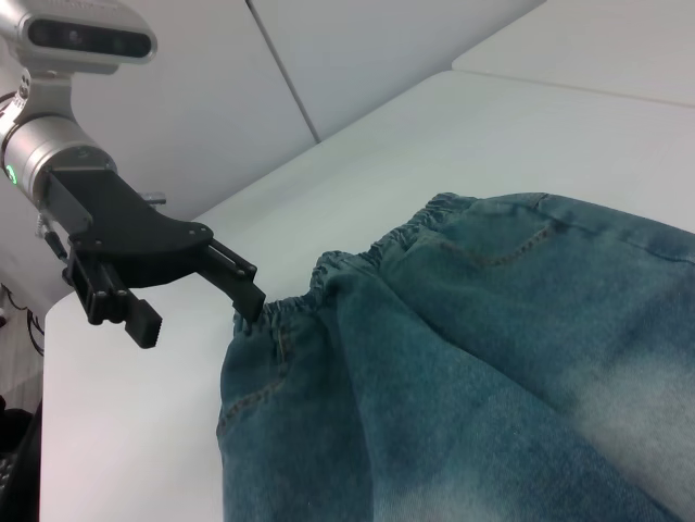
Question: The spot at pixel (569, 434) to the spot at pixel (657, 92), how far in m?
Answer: 0.378

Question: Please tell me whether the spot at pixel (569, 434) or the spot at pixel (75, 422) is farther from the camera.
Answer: spot at pixel (75, 422)

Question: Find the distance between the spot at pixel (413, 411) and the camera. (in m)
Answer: 0.370

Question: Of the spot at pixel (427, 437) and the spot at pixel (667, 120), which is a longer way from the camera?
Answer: spot at pixel (667, 120)

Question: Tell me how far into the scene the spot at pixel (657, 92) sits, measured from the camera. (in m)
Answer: 0.570

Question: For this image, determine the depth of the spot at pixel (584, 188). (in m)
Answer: 0.503

